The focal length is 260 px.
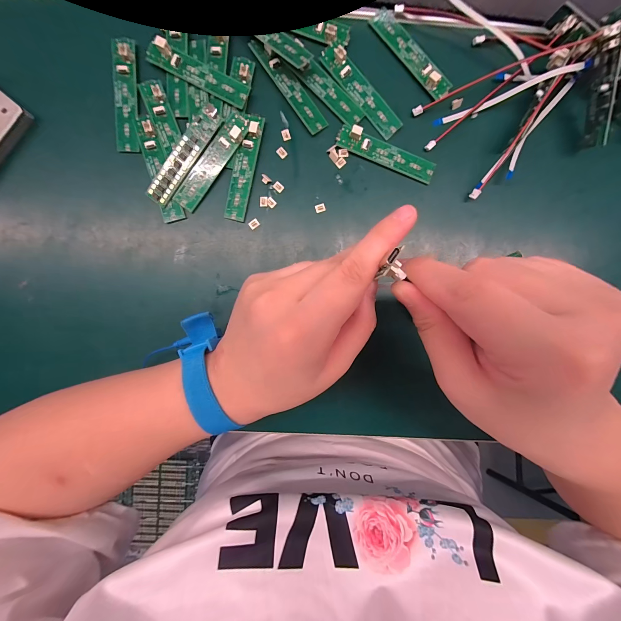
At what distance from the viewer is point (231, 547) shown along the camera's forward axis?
14.6cm

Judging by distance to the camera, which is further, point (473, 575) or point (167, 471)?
point (167, 471)

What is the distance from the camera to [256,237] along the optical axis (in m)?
0.219

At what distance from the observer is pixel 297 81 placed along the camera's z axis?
0.210m

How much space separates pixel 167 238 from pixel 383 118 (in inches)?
8.00

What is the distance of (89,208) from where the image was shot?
215 mm

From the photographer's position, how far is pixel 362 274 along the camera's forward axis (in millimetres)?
115

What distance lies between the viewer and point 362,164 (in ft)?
0.715

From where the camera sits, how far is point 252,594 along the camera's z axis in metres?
0.137

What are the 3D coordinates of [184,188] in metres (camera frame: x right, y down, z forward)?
(-0.102, -0.099, 0.212)

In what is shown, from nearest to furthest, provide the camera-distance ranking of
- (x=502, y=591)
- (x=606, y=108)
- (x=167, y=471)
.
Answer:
(x=502, y=591) < (x=606, y=108) < (x=167, y=471)

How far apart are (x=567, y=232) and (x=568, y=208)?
20mm

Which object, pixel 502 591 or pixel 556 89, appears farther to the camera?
pixel 556 89

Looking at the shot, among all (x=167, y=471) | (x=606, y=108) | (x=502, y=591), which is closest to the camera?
(x=502, y=591)

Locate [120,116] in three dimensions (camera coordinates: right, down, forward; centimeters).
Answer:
(-15.0, -15.3, 20.6)

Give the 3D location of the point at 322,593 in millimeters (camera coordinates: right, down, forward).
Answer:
(6, 154, 142)

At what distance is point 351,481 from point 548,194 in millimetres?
288

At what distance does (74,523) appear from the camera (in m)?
0.175

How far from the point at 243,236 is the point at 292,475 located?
190 mm

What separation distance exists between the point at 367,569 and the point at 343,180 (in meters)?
0.268

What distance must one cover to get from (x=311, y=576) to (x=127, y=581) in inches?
3.79

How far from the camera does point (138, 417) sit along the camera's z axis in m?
0.194

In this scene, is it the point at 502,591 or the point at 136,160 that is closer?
the point at 502,591
